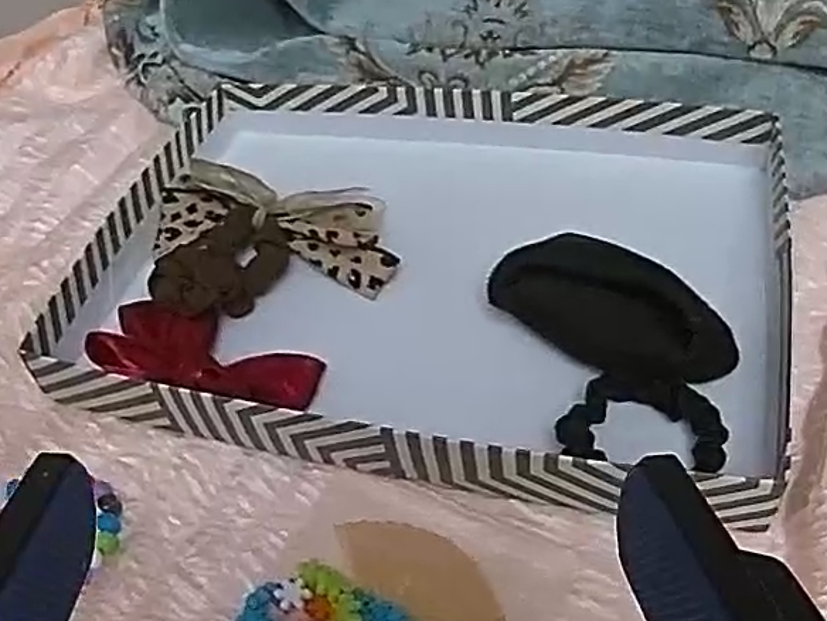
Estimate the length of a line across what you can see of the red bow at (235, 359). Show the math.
Actual span ~ 9.9 cm
Edges: (104, 332), (321, 377)
Apparent span = sqrt((321 - 104)**2 + (377 - 332)**2) = 222 px
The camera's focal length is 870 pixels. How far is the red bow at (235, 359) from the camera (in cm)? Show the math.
Distance = focal length * actual span / apparent span = 870 * 9.9 / 222 = 38.8 cm
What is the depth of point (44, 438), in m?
0.387
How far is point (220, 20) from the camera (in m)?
0.601
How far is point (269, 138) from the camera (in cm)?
54.0
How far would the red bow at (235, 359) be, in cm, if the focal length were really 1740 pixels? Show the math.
Distance = focal length * actual span / apparent span = 1740 * 9.9 / 222 = 77.6 cm
